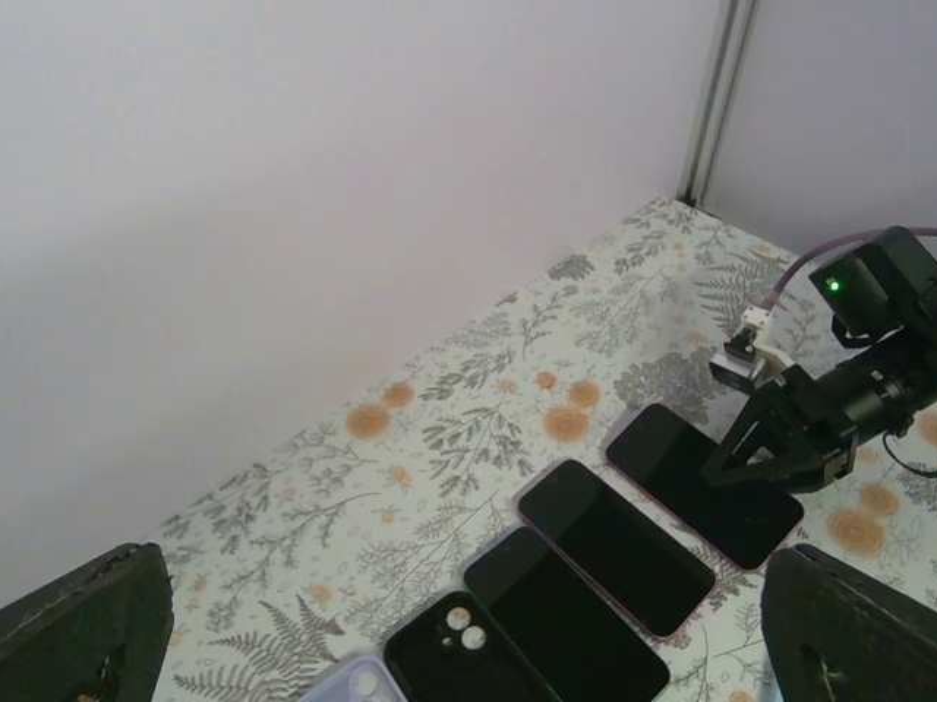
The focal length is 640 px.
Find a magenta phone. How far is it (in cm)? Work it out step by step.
Location: (631, 559)
Edge pixels: (542, 479), (692, 612)
Size in the image = √((692 - 542)² + (612 - 479)²) = 200 px
Actual size ≈ 14.5 cm
Distance from the camera = focal length × actual size / size in the image = 640 × 14.5 / 200 = 46.4 cm
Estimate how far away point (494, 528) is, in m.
0.505
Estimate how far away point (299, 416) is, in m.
0.567
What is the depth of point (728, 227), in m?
0.768
